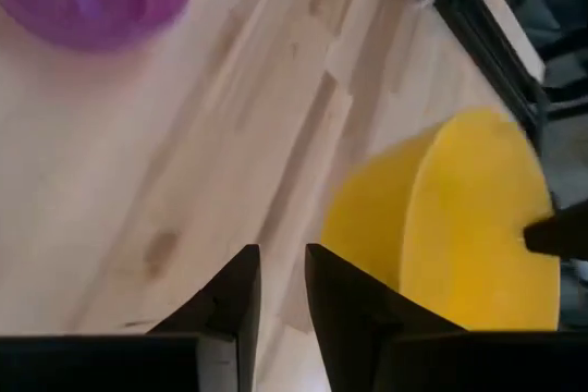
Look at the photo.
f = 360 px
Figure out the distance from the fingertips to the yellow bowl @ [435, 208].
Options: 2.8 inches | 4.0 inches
4.0 inches
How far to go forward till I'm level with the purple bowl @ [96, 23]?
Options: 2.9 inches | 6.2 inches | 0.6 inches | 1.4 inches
6.2 inches
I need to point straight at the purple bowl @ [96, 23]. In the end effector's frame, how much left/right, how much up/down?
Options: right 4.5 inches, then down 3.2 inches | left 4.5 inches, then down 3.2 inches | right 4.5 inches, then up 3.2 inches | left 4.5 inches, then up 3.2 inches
left 4.5 inches, then up 3.2 inches
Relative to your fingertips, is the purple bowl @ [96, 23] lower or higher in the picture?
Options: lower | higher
higher
